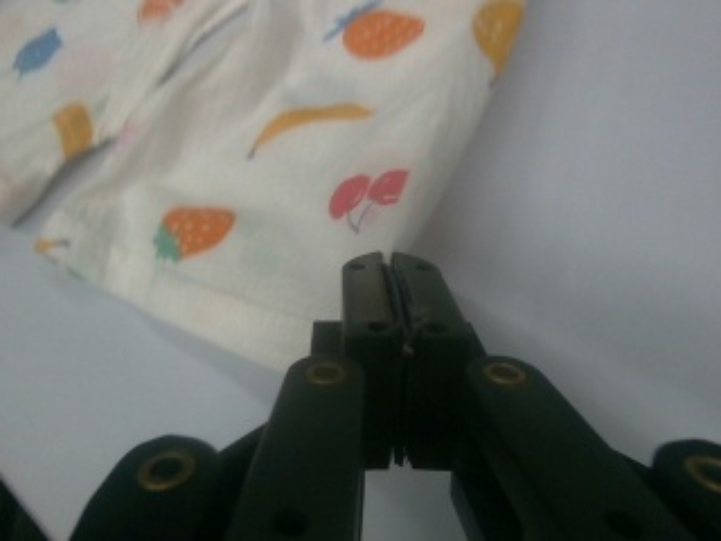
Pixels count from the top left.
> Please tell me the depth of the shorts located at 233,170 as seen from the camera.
0.175 m or so.
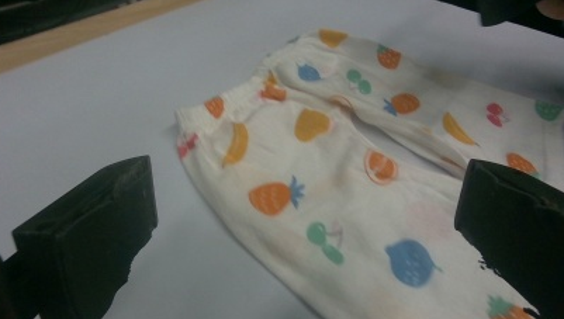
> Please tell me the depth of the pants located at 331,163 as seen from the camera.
0.231 m or so.
